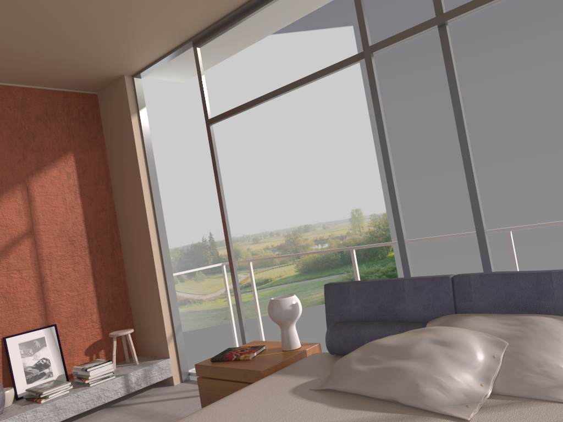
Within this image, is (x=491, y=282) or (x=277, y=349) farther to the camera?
(x=277, y=349)

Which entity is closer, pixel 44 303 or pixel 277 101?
pixel 44 303

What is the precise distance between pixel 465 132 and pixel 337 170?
1997cm

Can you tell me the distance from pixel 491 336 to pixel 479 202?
1020 millimetres

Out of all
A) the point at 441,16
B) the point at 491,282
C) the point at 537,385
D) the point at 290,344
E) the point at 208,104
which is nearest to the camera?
the point at 537,385

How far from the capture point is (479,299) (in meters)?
2.40

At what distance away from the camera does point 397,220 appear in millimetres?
3150

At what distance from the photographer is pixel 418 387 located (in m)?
1.90

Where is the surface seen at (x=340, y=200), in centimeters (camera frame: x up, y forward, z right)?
(47, 2263, 272)

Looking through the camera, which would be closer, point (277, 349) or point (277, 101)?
point (277, 349)

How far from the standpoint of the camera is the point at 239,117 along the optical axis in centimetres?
2222

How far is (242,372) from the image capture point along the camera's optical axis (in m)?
2.89

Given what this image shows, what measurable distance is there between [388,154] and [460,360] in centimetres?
155

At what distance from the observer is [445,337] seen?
6.78 feet

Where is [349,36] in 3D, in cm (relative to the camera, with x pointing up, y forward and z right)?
(831, 2320, 326)

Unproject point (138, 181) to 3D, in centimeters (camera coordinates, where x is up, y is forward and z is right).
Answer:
(30, 494, -145)

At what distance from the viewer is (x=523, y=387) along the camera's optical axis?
183 centimetres

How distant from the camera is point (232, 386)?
2969 millimetres

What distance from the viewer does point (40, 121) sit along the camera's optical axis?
4.83 metres

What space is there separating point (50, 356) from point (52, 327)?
27 cm

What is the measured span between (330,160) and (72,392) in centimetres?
1936

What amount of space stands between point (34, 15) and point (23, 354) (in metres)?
2.87

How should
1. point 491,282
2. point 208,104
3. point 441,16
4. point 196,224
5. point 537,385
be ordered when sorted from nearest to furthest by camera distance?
point 537,385 < point 491,282 < point 441,16 < point 208,104 < point 196,224
